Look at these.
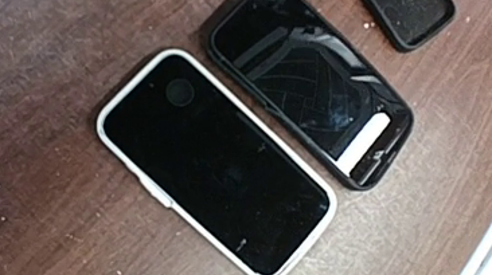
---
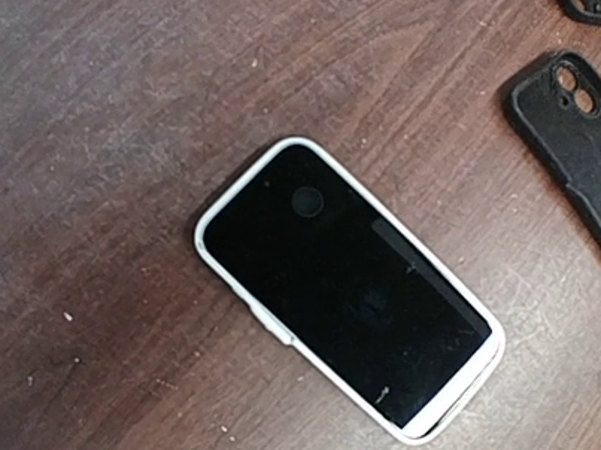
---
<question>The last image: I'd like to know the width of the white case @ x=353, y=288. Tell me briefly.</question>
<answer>Maybe 0.076 metres.</answer>
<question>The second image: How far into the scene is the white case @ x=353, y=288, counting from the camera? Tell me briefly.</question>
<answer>0.230 metres.</answer>
